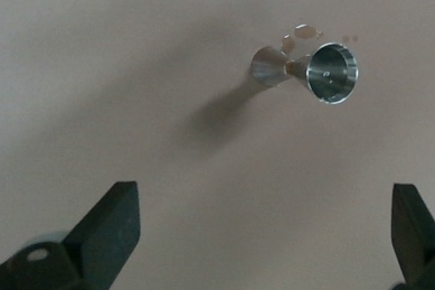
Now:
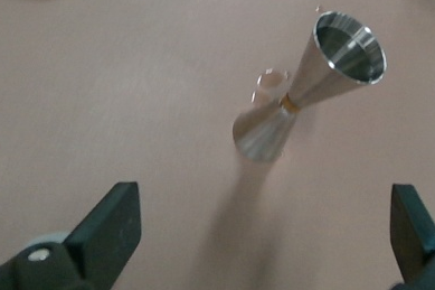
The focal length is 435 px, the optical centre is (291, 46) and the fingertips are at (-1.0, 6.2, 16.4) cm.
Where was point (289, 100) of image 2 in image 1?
[290, 67]
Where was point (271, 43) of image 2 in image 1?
[325, 4]
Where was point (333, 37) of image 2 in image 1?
[330, 58]
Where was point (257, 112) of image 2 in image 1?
[275, 55]
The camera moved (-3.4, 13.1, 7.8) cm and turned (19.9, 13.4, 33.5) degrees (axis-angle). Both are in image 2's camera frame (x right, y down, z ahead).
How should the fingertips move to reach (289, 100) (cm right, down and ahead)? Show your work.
In image 1: (290, 67)
Lens distortion: small
Without the rotation = (290, 67) rotated by (-19.9, -13.4, -33.5) degrees = (247, 249)
Shift in y = 249 - 100 = 149 px
Pixels from centre = 249 - 46 = 203 px
Depth = (focal length * move down - pixels from centre * move ahead) / shift = (435 * 13.1 - 203 * 7.8) / 149 = (5698.5 - 1583.4) / 149 = 4115.1 / 149 = 27.6 cm
Right of the camera = (x - centre x) * depth / focal length = (289 - 291) * 27.6 / 435 = -0.1 cm
Down from the camera = (y - centre y) * depth / focal length = (100 - 46) * 27.6 / 435 = 3.4 cm
From the fingertips = (right, down, depth) - fingertips = (-0.1, 3.4, 27.6) - (-1.0, 6.2, 16.4) = (0.9, -2.8, 11.2) cm
Between the fingers? no
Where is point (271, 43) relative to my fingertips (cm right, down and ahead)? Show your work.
In image 1: (325, 4)
Lens distortion: small
Without the rotation = (325, 4) rotated by (-19.9, -13.4, -33.5) degrees = (242, 168)
Shift in y = 168 - 43 = 125 px
Pixels from centre = 168 - 46 = 122 px
Depth = (focal length * move down - pixels from centre * move ahead) / shift = (435 * 13.1 - 122 * 7.8) / 125 = (5698.5 - 951.6) / 125 = 4746.9 / 125 = 38.0 cm
Right of the camera = (x - centre x) * depth / focal length = (271 - 291) * 38.0 / 435 = -1.7 cm
Down from the camera = (y - centre y) * depth / focal length = (43 - 46) * 38.0 / 435 = -0.3 cm
From the fingertips = (right, down, depth) - fingertips = (-1.7, -0.3, 38.0) - (-1.0, 6.2, 16.4) = (-0.7, -6.5, 21.6) cm
Between the fingers? no
